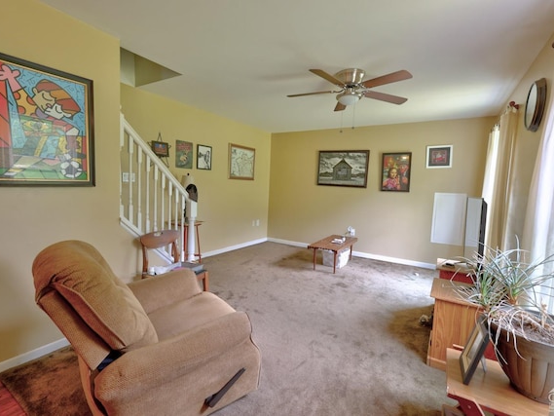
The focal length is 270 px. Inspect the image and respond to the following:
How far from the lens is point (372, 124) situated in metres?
4.73

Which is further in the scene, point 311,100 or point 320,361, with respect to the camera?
point 311,100

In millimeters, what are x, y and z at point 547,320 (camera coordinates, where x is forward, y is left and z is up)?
(1049, -1051, -435)

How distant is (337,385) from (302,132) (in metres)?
4.68

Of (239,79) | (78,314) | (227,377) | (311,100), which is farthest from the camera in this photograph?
(311,100)

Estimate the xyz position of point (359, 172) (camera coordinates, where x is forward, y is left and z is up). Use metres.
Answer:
(4.97, -1.54, 0.65)

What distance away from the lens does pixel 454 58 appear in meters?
2.30

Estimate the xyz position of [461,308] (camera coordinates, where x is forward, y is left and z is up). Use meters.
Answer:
(1.95, -1.34, -0.73)

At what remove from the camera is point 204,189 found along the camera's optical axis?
446 cm

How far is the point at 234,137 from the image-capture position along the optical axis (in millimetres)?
4943

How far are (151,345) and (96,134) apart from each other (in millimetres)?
1709

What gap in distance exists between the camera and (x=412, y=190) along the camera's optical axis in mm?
4554

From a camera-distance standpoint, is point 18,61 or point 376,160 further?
point 376,160

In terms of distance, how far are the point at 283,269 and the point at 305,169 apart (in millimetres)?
2343

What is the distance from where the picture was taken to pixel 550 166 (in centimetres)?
153

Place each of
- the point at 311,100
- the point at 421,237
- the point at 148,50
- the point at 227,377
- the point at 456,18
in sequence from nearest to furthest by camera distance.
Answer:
1. the point at 227,377
2. the point at 456,18
3. the point at 148,50
4. the point at 311,100
5. the point at 421,237

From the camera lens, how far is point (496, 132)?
3355mm

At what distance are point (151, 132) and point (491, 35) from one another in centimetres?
365

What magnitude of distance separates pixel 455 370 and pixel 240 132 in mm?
4691

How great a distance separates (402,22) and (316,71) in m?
0.65

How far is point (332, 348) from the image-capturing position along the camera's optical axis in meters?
2.19

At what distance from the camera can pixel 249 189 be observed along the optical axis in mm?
5446
